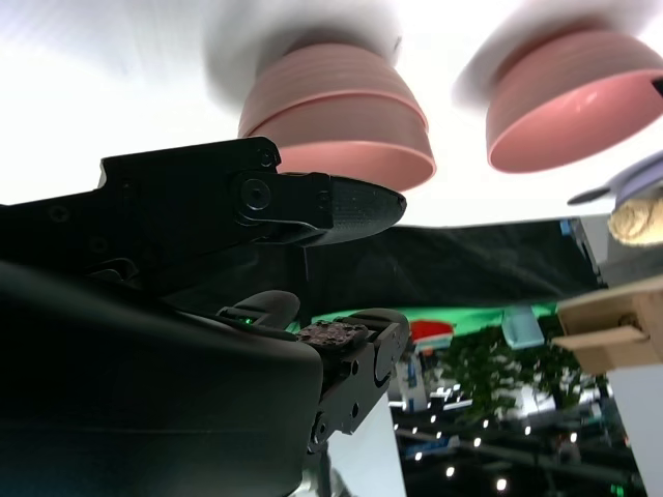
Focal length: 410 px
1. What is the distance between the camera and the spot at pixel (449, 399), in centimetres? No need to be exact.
417
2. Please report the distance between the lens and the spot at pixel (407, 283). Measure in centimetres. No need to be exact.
79
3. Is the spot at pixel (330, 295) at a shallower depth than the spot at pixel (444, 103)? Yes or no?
no
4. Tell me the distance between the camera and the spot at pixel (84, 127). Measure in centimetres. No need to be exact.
27
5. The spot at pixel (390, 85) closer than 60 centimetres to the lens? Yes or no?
yes
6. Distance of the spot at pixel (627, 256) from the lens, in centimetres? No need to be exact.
134
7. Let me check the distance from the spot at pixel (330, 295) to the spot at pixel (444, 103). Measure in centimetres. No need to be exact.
52
